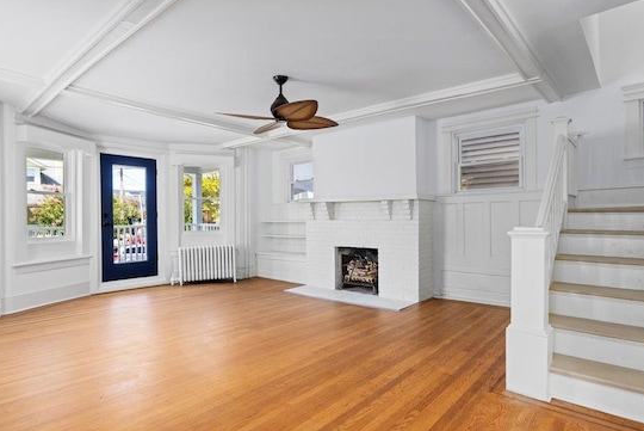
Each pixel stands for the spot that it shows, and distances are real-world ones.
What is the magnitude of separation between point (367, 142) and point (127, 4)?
3.78 metres

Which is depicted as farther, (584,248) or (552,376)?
(584,248)

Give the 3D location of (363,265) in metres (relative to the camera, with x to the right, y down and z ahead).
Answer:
(0.63, 0.79, 6.00)

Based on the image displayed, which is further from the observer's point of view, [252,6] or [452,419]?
[252,6]

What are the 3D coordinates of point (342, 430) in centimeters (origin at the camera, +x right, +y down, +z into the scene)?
(11, 117, 204)

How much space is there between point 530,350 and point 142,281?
19.7ft

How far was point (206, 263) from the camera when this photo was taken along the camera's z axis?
22.4 ft

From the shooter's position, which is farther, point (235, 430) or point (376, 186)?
point (376, 186)

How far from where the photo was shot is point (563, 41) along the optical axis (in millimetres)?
3254

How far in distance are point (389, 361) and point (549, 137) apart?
11.3 ft

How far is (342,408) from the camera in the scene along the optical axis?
2.27 metres

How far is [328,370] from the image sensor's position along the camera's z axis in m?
2.85

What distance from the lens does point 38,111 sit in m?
4.59

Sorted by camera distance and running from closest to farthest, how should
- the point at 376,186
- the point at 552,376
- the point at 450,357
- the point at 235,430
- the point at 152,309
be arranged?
the point at 235,430
the point at 552,376
the point at 450,357
the point at 152,309
the point at 376,186

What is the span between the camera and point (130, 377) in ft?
8.70

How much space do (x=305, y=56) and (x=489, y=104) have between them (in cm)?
258

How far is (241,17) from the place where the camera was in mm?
2787

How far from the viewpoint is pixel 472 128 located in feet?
17.3

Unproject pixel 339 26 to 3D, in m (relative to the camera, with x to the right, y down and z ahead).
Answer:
(0.12, -1.44, 2.98)

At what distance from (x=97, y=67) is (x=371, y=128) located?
3.56 meters

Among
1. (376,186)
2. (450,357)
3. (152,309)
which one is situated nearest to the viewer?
(450,357)

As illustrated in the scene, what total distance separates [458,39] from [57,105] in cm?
454

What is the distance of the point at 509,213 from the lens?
16.3 ft
